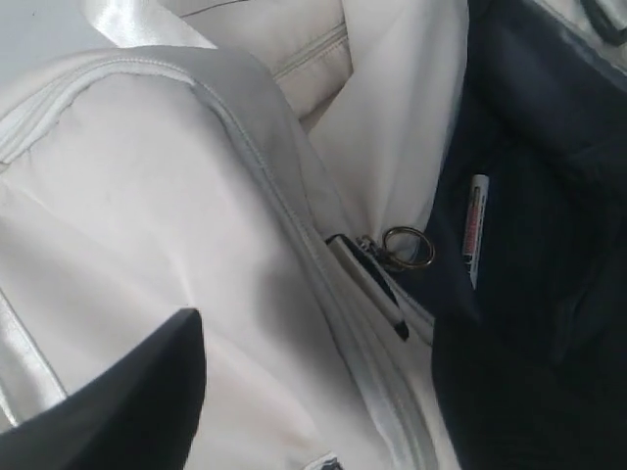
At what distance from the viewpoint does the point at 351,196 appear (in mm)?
271

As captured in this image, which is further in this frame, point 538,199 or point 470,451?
point 538,199

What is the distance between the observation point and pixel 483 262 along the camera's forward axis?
380 millimetres

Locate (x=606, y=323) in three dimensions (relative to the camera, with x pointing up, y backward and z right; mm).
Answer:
(-82, -362, 219)

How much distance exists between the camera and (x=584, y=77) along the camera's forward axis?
14.14 inches

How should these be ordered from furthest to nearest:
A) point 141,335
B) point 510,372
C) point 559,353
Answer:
1. point 559,353
2. point 141,335
3. point 510,372

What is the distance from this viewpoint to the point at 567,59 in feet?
1.176

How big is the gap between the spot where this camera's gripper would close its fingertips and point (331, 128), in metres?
0.192

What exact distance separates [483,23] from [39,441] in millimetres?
418

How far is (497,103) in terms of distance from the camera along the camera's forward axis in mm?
426

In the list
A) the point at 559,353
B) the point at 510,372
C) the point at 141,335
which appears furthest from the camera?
the point at 559,353

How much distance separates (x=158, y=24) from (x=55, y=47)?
0.092 m

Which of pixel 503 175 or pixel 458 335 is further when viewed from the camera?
pixel 503 175

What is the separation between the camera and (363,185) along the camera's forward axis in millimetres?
270

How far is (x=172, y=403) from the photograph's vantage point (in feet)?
0.312

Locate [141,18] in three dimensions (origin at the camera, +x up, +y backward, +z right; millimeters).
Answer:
(122, -304, -106)

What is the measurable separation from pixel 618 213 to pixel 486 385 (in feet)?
1.260

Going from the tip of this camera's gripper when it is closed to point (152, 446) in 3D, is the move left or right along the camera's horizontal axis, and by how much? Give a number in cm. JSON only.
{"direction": "left", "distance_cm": 3.0}

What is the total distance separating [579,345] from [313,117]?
25.9 cm

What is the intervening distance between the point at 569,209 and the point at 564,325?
0.117 m

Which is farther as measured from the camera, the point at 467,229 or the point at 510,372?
the point at 467,229

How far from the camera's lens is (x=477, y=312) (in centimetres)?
35.4

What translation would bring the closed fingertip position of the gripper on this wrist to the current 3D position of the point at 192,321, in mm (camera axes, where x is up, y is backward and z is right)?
(8, 12, -28)

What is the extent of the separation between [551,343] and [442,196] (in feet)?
0.445

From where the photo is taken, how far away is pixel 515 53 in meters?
0.392

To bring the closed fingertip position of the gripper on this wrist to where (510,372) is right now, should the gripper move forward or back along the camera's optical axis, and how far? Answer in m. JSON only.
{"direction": "back", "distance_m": 0.035}

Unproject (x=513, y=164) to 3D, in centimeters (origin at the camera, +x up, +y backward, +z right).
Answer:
(4.3, -43.6, 18.1)
